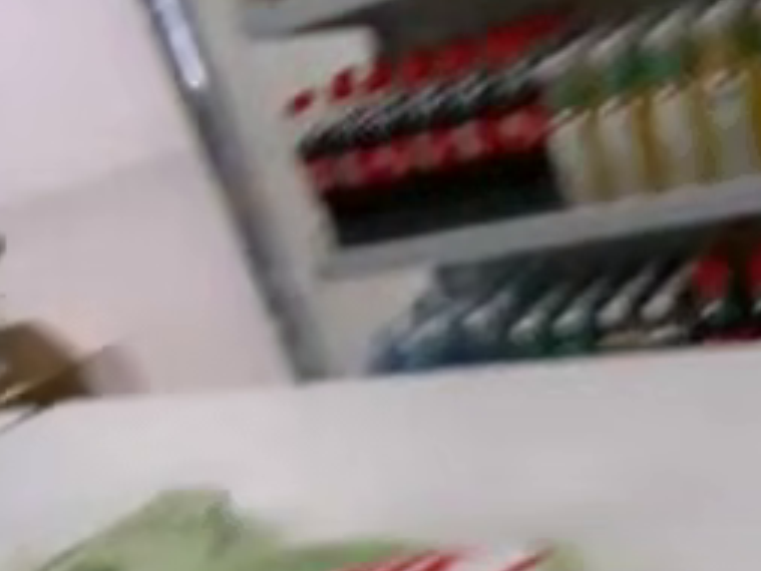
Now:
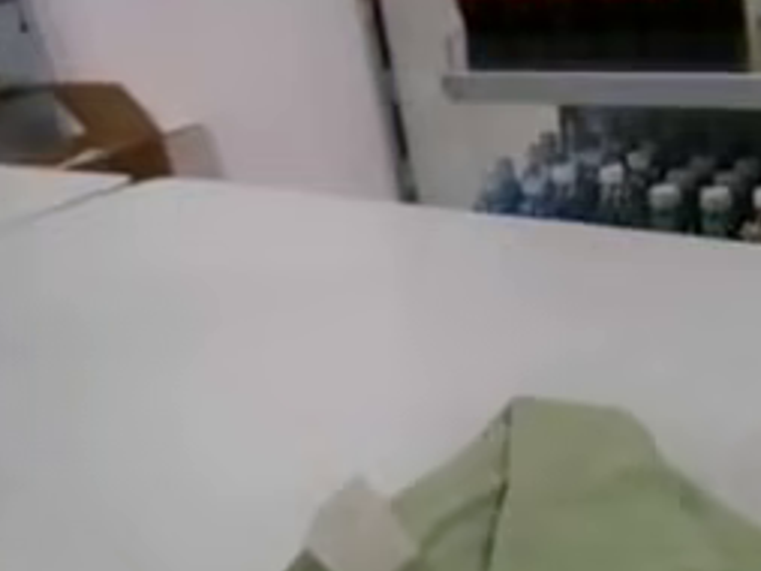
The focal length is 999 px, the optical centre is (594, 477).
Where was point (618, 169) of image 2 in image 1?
[482, 314]
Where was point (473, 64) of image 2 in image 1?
[339, 249]
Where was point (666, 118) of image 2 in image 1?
[517, 261]
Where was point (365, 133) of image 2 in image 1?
[266, 323]
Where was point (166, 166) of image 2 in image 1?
[84, 388]
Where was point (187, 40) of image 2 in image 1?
[88, 271]
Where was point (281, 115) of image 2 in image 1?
[186, 322]
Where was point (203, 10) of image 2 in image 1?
[98, 242]
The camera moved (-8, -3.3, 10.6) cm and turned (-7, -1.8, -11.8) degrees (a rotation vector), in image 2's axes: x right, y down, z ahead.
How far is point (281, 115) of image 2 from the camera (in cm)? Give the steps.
Same point in image 1: (186, 322)
Lens distortion: small
With the camera's turn undone = (186, 322) rotated by (7, 1.8, 11.8) degrees = (263, 118)
Parallax in x = 263 − 281 = -18 px
Pixels from centre = 263 − 594 = -331 px
Depth = (focal length × move right − pixels from centre × move ahead) / parallax = (999 × (-8) − (-331) × 10.6) / (-18) = (-7992 − (-3508.6)) / (-18) = -4483.4 / (-18) = 249.1 cm
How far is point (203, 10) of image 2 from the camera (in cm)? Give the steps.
Same point in image 1: (98, 242)
Lens distortion: small
With the camera's turn undone = (98, 242) rotated by (7, 1.8, 11.8) degrees = (188, 16)
Parallax in x = 188 − 203 = -15 px
Pixels from centre = 188 − 594 = -406 px
Depth = (focal length × move right − pixels from centre × move ahead) / parallax = (999 × (-8) − (-406) × 10.6) / (-15) = (-7992 − (-4303.6)) / (-15) = -3688.4 / (-15) = 245.9 cm
